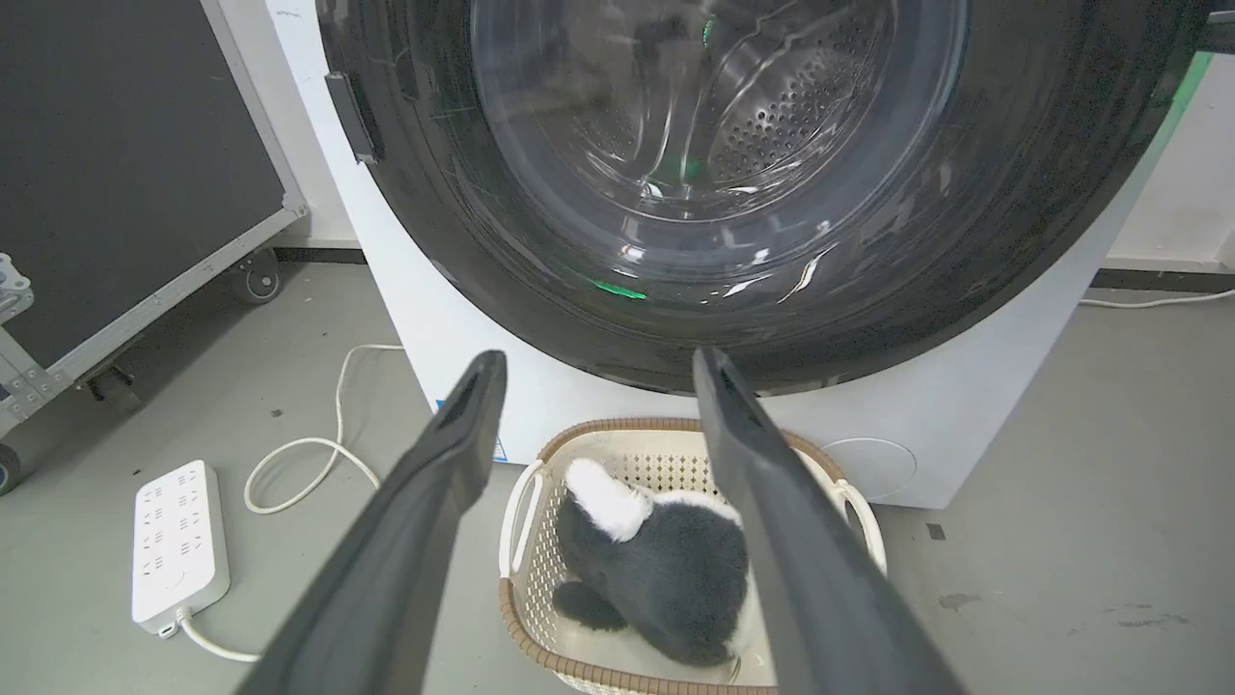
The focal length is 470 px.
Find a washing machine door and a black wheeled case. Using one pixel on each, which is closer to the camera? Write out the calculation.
Washing machine door: at (464, 240), depth: about 36.9 cm
Black wheeled case: at (117, 145), depth: about 72.6 cm
Depths: 36.9 < 72.6
Closer to the camera: washing machine door
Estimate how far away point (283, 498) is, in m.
0.641
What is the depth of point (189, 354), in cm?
94.5
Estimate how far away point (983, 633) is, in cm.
44.1
